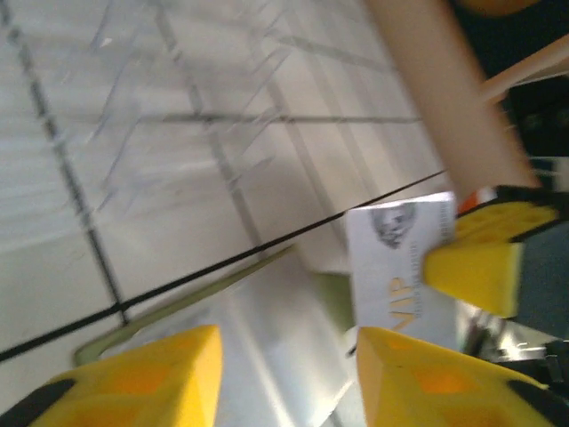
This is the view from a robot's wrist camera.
Straight-line range from the fingertips to the thin pale grey-white credit card located at (396, 258): 0.084 m.
